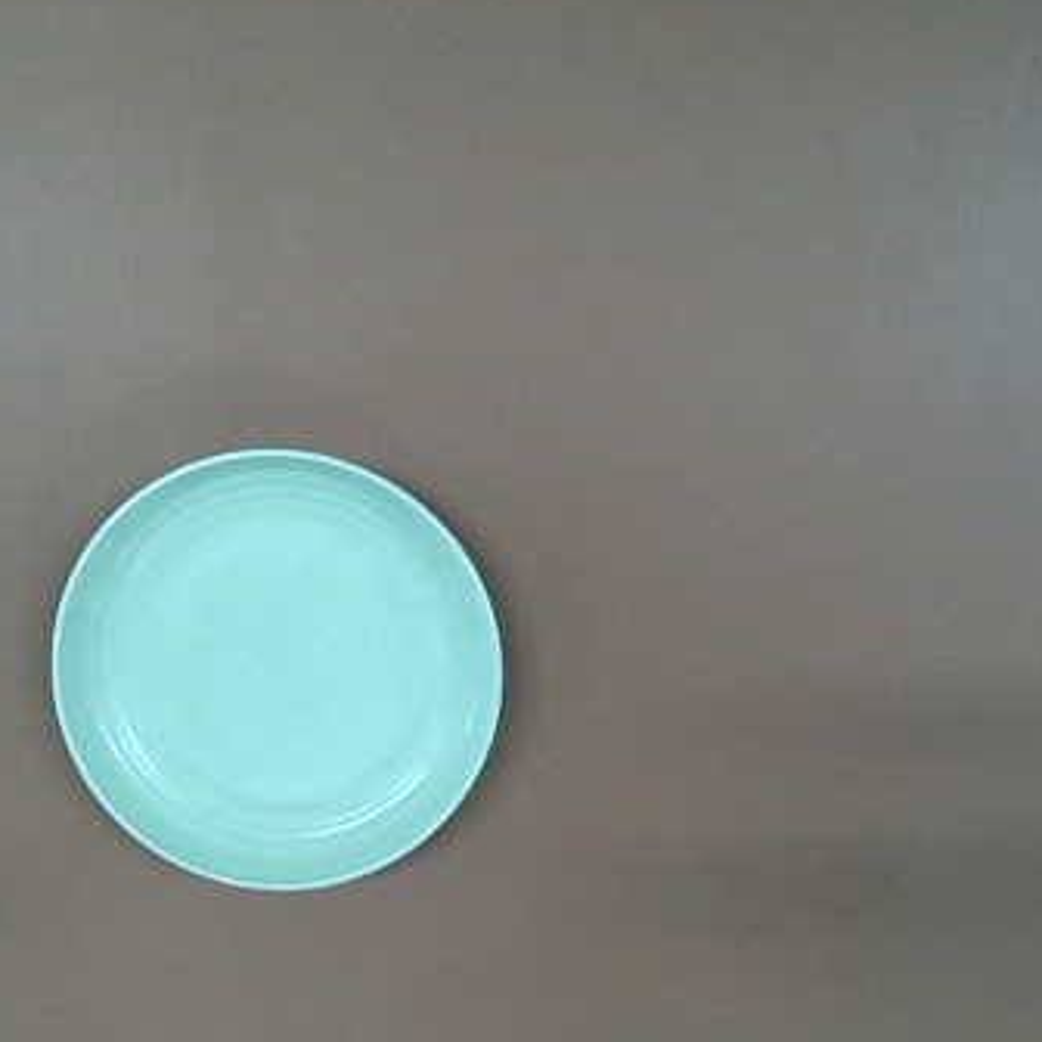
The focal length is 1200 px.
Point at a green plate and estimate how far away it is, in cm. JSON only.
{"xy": [277, 643], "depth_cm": 54.5}
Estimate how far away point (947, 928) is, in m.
0.567
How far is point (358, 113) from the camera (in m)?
0.506
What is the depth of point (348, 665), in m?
0.546
